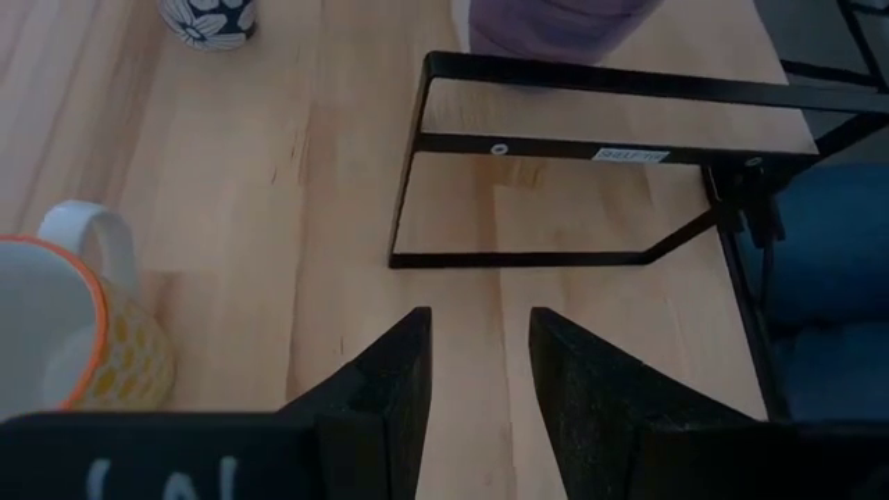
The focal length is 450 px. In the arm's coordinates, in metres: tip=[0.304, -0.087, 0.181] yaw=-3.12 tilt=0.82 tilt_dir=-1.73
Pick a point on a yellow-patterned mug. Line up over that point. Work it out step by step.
Yellow-patterned mug: pixel (113, 338)
Going straight down, the gripper lands at: (405, 419)
Error right in the picture ≈ -0.125 m
Error up in the picture ≈ 0.016 m
Picture right, in the arm's axes = (cos(yaw), sin(yaw)) = (cos(-3.12), sin(-3.12)) = (-1.000, -0.022)
Picture up, in the arm's axes = (-sin(yaw), cos(yaw)) = (0.022, -1.000)
Move = error right × picture right + error up × picture up = -0.125 × (-1.000, -0.022) + 0.016 × (0.022, -1.000) = (0.125, -0.013) m
Target = tip + move = (0.304, -0.087) + (0.125, -0.013) = (0.429, -0.100) m
Length of the move = √(0.125² + (-0.013)²) = 0.126 m
Lined up already (within 0.02 m)? 0.126 ≥ 0.02, so no
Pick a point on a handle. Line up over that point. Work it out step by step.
Handle: pixel (75, 215)
Going straight down, the gripper lands at: (405, 419)
Error right in the picture ≈ -0.156 m
Error up in the picture ≈ 0.067 m
Picture right, in the arm's axes = (cos(yaw), sin(yaw)) = (cos(-3.12), sin(-3.12)) = (-1.000, -0.022)
Picture up, in the arm's axes = (-sin(yaw), cos(yaw)) = (0.022, -1.000)
Move = error right × picture right + error up × picture up = -0.156 × (-1.000, -0.022) + 0.067 × (0.022, -1.000) = (0.157, -0.064) m
Target = tip + move = (0.304, -0.087) + (0.157, -0.064) = (0.461, -0.151) m
Length of the move = √(0.157² + (-0.064)²) = 0.170 m
Lined up already (within 0.02 m)? 0.170 ≥ 0.02, so no
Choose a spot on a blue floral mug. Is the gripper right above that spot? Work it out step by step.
Blue floral mug: pixel (214, 22)
Going straight down, the gripper lands at: (405, 419)
Error right in the picture ≈ -0.153 m
Error up in the picture ≈ 0.253 m
Picture right, in the arm's axes = (cos(yaw), sin(yaw)) = (cos(-3.12), sin(-3.12)) = (-1.000, -0.022)
Picture up, in the arm's axes = (-sin(yaw), cos(yaw)) = (0.022, -1.000)
Move = error right × picture right + error up × picture up = -0.153 × (-1.000, -0.022) + 0.253 × (0.022, -1.000) = (0.159, -0.250) m
Target = tip + move = (0.304, -0.087) + (0.159, -0.250) = (0.463, -0.337) m
Length of the move = √(0.159² + (-0.250)²) = 0.296 m
Lined up (within 0.02 m)? 0.296 ≥ 0.02, so no
